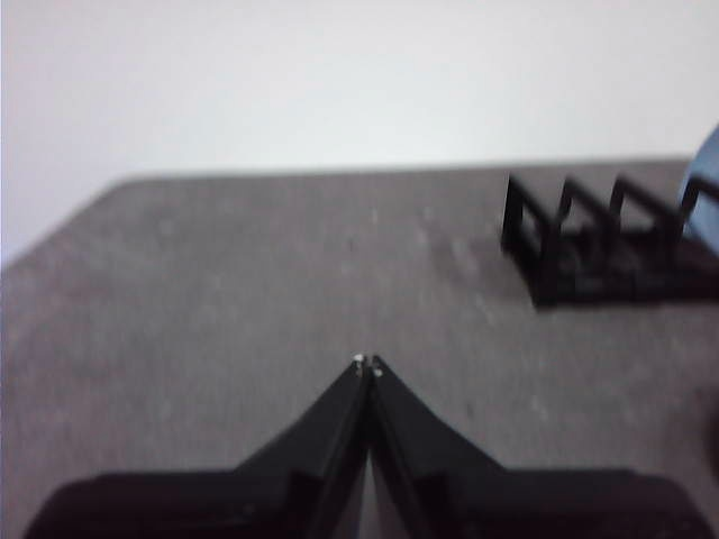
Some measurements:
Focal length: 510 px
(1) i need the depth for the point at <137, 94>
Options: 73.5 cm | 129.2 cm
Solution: 73.5 cm
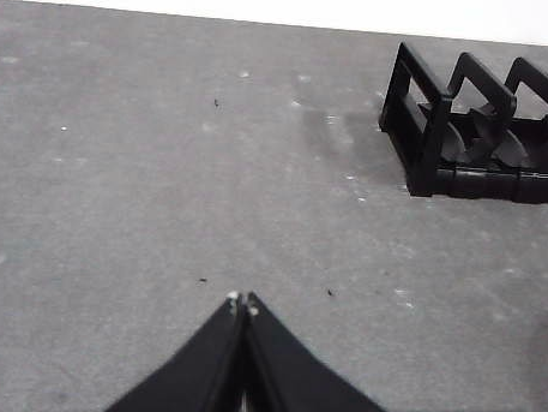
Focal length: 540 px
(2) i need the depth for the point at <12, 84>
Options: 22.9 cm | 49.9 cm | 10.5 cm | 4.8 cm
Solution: 49.9 cm
